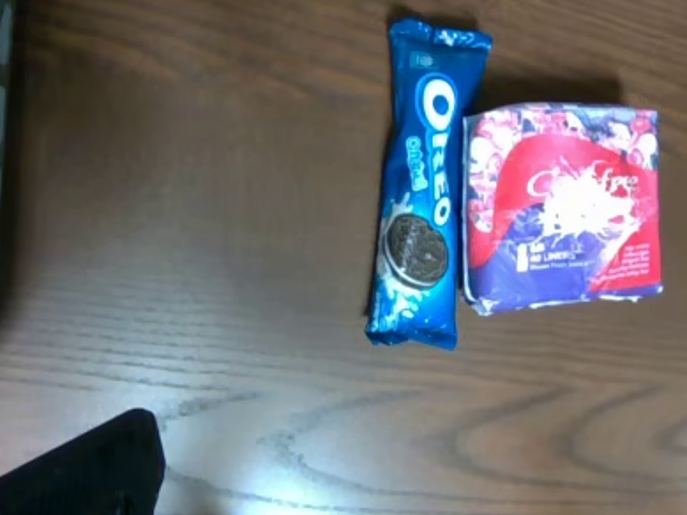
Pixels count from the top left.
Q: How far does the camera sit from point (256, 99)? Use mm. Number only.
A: 342
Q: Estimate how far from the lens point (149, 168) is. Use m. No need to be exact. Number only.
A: 0.34
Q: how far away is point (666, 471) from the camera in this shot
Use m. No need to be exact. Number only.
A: 0.43
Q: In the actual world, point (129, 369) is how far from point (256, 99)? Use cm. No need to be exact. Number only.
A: 17
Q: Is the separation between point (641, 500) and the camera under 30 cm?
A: no
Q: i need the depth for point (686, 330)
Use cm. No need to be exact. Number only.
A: 42
